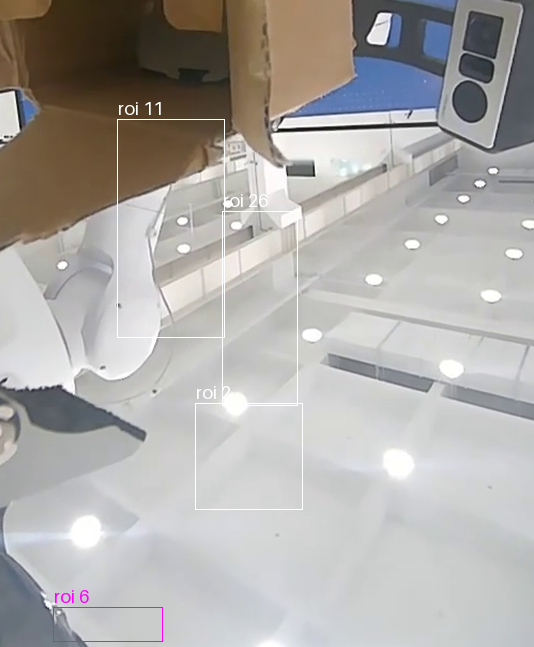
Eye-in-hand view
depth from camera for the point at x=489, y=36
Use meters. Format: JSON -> {"value_m": 0.2}
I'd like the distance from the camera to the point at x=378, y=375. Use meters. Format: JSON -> {"value_m": 5.9}
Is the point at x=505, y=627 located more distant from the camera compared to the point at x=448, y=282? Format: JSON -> {"value": false}
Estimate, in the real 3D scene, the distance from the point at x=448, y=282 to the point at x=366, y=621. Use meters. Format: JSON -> {"value_m": 3.8}
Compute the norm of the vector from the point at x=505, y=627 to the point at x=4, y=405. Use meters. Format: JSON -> {"value_m": 4.7}
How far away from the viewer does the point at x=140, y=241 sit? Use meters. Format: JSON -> {"value_m": 0.6}
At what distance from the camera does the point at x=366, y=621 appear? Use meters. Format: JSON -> {"value_m": 4.2}
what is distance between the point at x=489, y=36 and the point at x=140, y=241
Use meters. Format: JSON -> {"value_m": 0.5}
